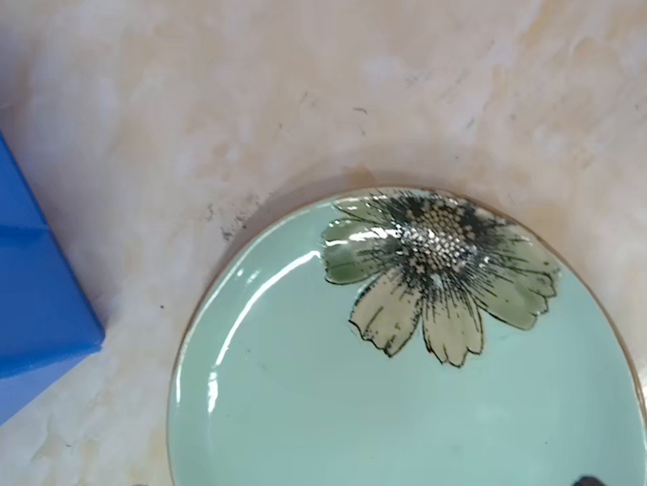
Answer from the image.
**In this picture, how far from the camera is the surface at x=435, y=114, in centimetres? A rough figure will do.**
21 cm

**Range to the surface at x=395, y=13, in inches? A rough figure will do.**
8 in

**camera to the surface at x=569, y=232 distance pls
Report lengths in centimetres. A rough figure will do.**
19 cm

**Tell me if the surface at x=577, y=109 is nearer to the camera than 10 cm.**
no

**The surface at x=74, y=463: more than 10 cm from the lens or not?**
yes

